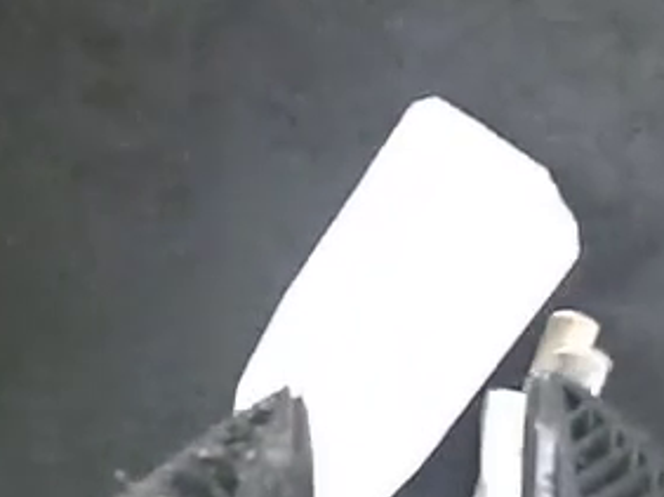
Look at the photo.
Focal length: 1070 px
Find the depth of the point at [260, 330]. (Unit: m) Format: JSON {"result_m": 0.148}
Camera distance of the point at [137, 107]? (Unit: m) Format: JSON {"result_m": 0.143}
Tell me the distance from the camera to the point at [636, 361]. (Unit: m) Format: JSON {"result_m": 0.147}
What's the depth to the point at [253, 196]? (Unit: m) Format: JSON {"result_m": 0.145}
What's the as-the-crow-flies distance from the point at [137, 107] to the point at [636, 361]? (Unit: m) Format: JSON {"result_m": 0.076}
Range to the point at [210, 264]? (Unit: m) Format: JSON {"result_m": 0.146}
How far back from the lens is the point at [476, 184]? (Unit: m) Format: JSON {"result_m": 0.138}
